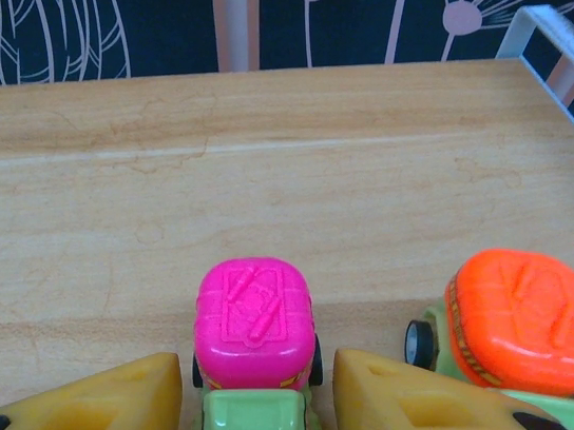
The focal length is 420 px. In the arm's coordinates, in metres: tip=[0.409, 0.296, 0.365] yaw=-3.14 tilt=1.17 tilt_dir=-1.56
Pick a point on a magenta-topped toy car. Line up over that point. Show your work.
Magenta-topped toy car: at (253, 320)
Spot straight below the gripper: (255, 373)
Error right in the image ≈ 0.000 m
Error up in the image ≈ 0.005 m
Image right, in the arm's axes = (cos(yaw), sin(yaw)) = (cos(-3.14), sin(-3.14)) = (-1.000, -0.002)
Image up, in the arm's axes = (-sin(yaw), cos(yaw)) = (0.002, -1.000)
Move = error right * image right + error up * image up = 0.000 * (-1.000, -0.002) + 0.005 * (0.002, -1.000) = (0.000, -0.005) m
Target = tip + move = (0.409, 0.296) + (0.000, -0.005) = (0.409, 0.291) m
Length of the move = sqrt(0.000^2 + (-0.005)^2) = 0.005 m
Lined up already (within 0.02 m)? 0.005 < 0.02, so yes
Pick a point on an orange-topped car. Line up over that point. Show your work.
Orange-topped car: at (515, 320)
Spot straight below the gripper: (255, 373)
Error right in the image ≈ 0.051 m
Error up in the image ≈ 0.003 m
Image right, in the arm's axes = (cos(yaw), sin(yaw)) = (cos(-3.14), sin(-3.14)) = (-1.000, -0.002)
Image up, in the arm's axes = (-sin(yaw), cos(yaw)) = (0.002, -1.000)
Move = error right * image right + error up * image up = 0.051 * (-1.000, -0.002) + 0.003 * (0.002, -1.000) = (-0.051, -0.003) m
Target = tip + move = (0.409, 0.296) + (-0.051, -0.003) = (0.358, 0.293) m
Length of the move = sqrt((-0.051)^2 + (-0.003)^2) = 0.051 m
Lined up already (within 0.02 m)? 0.051 >= 0.02, so no
